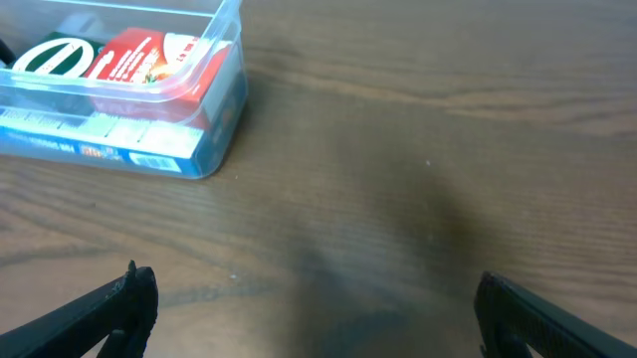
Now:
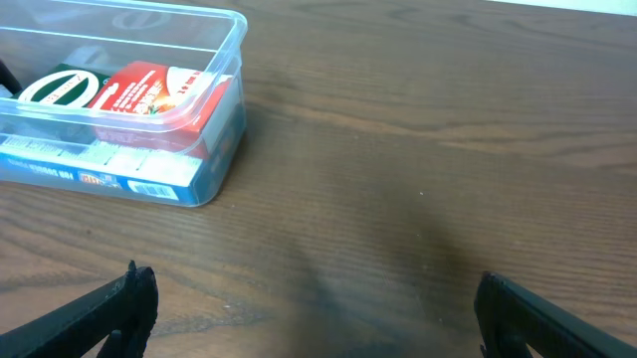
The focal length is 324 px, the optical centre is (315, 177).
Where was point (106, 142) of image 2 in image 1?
[104, 114]
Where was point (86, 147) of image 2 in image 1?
[84, 119]
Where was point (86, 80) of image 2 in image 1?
[80, 48]
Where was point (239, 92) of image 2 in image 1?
[239, 60]
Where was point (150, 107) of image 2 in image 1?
[148, 77]
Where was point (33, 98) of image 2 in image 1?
[27, 68]
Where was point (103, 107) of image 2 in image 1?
[99, 77]
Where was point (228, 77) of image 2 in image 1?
[227, 43]
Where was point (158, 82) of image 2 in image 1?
[155, 49]
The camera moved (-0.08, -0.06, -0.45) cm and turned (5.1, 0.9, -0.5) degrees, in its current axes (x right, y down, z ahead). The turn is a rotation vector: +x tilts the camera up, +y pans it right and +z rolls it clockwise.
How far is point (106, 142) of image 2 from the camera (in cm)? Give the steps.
In image 1: (104, 114)
Lens distortion: small
Corrected for the turn = (104, 114) rotated by (-5.1, -0.9, 0.5) degrees = (100, 141)
Shift in x = 100 - 106 = -6 px, too small to triangulate
Depth by eye: about 22.5 cm
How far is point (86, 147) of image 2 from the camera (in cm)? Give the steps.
In image 1: (84, 119)
Lens distortion: small
Corrected for the turn = (84, 119) rotated by (-5.1, -0.9, 0.5) degrees = (80, 146)
Shift in x = 80 - 86 = -6 px, too small to triangulate
Depth by eye: about 22.8 cm
